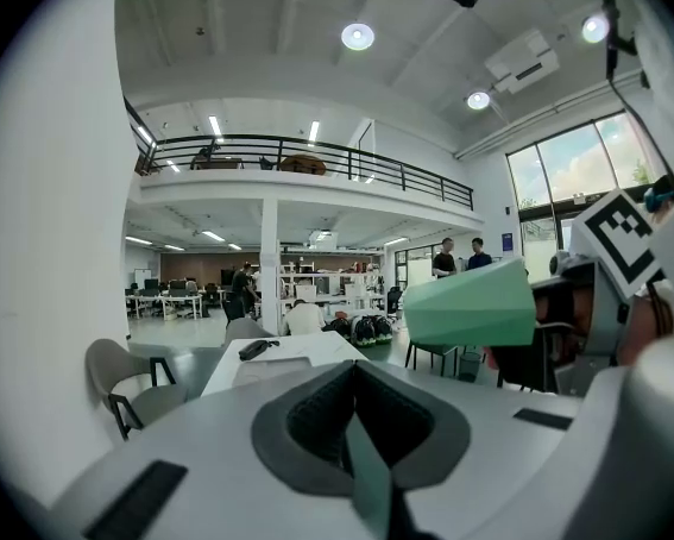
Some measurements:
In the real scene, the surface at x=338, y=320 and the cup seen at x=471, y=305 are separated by 2.96 metres, point to point.
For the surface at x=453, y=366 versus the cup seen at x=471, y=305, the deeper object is the surface at x=453, y=366.
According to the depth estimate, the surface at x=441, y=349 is 1.40 metres from the camera.
